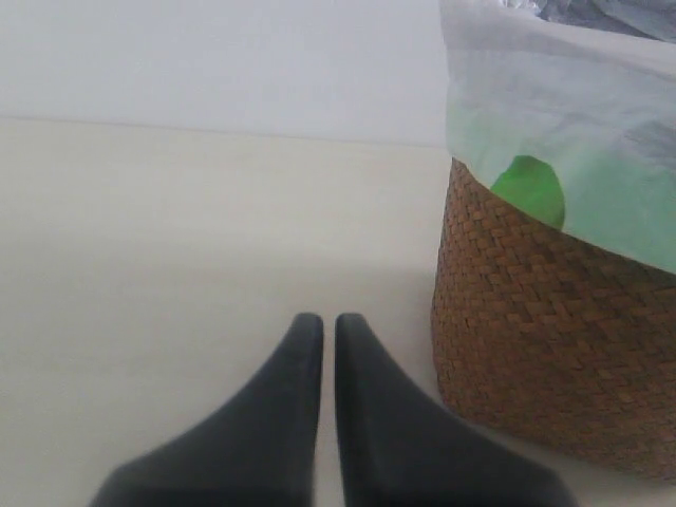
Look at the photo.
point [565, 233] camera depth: 22 centimetres
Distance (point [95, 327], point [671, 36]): 43 centimetres
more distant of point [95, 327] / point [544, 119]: point [95, 327]
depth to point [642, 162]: 18 centimetres
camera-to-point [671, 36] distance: 34 centimetres
